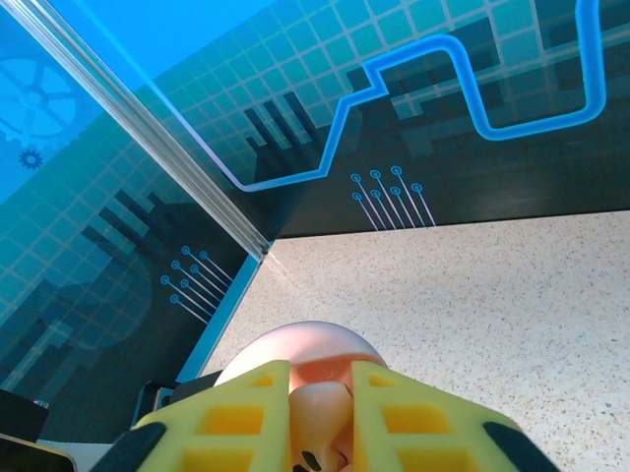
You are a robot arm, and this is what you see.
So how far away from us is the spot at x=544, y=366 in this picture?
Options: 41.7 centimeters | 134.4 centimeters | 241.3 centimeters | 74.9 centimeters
41.7 centimeters
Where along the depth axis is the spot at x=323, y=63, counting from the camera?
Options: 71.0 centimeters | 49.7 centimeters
49.7 centimeters
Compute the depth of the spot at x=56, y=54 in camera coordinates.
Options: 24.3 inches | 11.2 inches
24.3 inches
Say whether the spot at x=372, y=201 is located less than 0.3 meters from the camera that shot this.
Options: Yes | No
No
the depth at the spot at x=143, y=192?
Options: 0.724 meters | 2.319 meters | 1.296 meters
0.724 meters
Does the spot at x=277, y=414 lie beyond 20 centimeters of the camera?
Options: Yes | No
No
